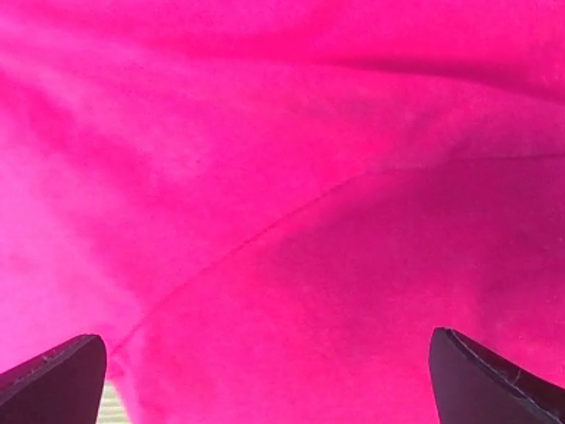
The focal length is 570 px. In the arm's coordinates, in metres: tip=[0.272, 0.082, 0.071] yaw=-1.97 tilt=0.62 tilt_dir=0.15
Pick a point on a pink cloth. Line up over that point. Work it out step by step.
Pink cloth: pixel (254, 94)
Spot straight below the gripper: (319, 281)
Offset right in the image ≈ -0.019 m
Offset up in the image ≈ 0.060 m
Image right, in the arm's axes = (cos(yaw), sin(yaw)) = (cos(-1.97), sin(-1.97)) = (-0.389, -0.921)
Image up, in the arm's axes = (-sin(yaw), cos(yaw)) = (0.921, -0.389)
Move = offset right × image right + offset up × image up = -0.019 × (-0.389, -0.921) + 0.060 × (0.921, -0.389) = (0.063, -0.006) m
New position = tip + move = (0.272, 0.082) + (0.063, -0.006) = (0.335, 0.076) m
Length of the move = √(0.063² + (-0.006)²) = 0.063 m
Already lined up (within 0.02 m)? 0.063 ≥ 0.02, so no
